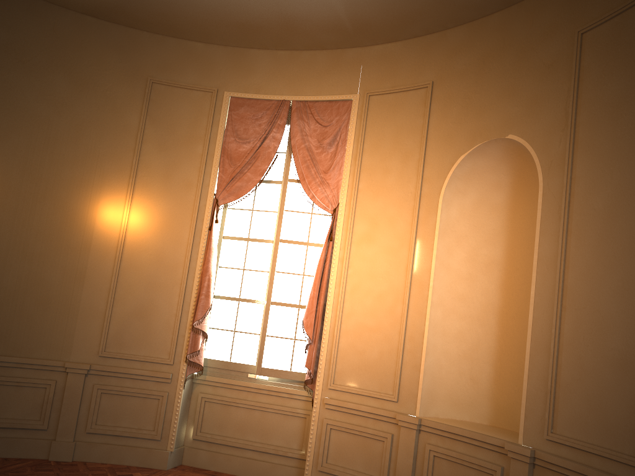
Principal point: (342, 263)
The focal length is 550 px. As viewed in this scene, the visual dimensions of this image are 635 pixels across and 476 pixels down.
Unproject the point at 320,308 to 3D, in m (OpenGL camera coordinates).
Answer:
(-0.20, -0.42, -5.04)

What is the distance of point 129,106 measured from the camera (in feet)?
18.1

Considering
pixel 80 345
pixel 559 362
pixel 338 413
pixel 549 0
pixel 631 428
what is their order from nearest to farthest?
1. pixel 631 428
2. pixel 559 362
3. pixel 549 0
4. pixel 338 413
5. pixel 80 345

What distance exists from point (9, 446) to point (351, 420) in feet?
10.1

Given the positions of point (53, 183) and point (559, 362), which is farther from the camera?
point (53, 183)

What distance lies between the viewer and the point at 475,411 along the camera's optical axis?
4506mm

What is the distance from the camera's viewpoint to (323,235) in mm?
5442

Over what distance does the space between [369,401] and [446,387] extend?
2.20 feet

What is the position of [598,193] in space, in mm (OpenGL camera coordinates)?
(1625, 447, -3494)

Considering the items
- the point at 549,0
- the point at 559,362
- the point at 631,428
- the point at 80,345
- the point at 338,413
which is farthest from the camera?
the point at 80,345

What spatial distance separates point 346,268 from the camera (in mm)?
5043

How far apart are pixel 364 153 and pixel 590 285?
8.20ft

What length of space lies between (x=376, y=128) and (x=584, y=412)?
3.07m

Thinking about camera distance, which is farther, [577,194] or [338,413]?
[338,413]

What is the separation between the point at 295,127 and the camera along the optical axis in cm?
548

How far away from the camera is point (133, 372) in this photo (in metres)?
5.23

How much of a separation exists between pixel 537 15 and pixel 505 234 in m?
1.72

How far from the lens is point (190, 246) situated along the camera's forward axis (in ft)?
17.8

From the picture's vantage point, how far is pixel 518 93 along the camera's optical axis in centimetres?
425

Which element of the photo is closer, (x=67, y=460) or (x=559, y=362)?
(x=559, y=362)

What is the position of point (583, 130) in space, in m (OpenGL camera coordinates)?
(1.62, 0.89, -3.69)

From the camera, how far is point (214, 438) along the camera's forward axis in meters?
5.39

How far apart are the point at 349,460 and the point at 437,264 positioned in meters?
1.84
